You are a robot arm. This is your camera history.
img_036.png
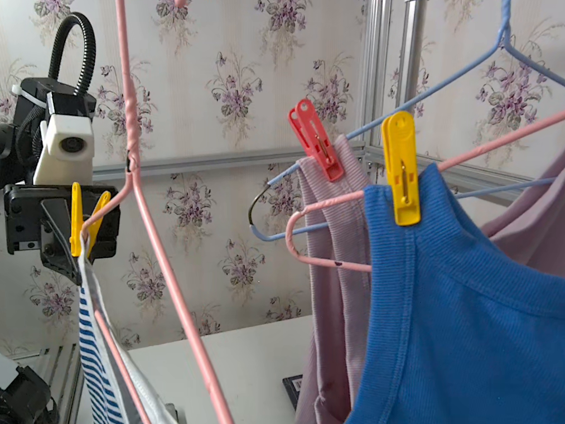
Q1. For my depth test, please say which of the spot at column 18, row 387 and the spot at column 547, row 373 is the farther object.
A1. spot at column 18, row 387

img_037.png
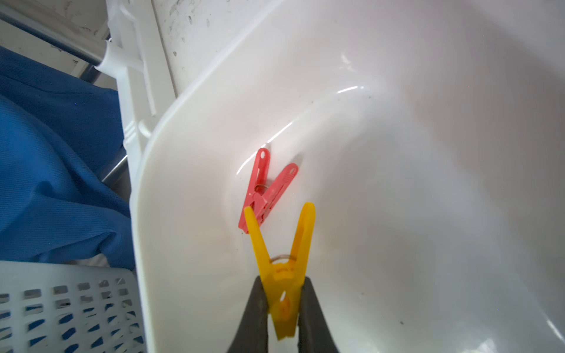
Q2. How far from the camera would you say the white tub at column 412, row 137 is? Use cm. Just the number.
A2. 10.5

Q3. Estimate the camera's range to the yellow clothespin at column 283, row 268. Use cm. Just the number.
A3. 8.9

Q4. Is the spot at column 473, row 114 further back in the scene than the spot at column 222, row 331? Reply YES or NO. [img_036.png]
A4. NO

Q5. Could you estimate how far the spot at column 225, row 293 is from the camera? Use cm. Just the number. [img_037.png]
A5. 12.4

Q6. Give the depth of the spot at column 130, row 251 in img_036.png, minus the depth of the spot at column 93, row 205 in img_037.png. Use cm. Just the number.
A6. 65.5

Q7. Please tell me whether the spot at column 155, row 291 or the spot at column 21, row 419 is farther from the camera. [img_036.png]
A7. spot at column 155, row 291

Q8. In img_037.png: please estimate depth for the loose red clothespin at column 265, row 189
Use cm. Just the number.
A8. 14.1

